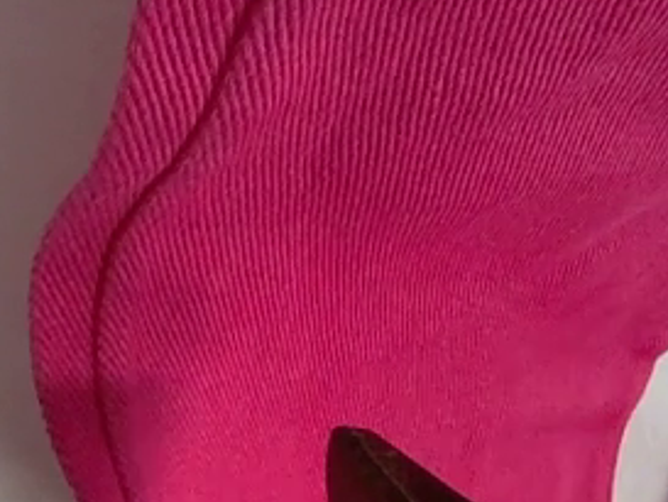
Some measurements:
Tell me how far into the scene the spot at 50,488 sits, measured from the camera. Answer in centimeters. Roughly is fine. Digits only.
20
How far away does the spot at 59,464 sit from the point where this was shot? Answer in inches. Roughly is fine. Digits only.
8
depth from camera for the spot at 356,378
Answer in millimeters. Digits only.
240
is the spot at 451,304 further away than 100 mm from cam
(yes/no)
Yes.
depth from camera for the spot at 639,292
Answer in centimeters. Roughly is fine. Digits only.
30
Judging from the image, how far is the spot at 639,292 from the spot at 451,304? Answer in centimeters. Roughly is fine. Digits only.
8
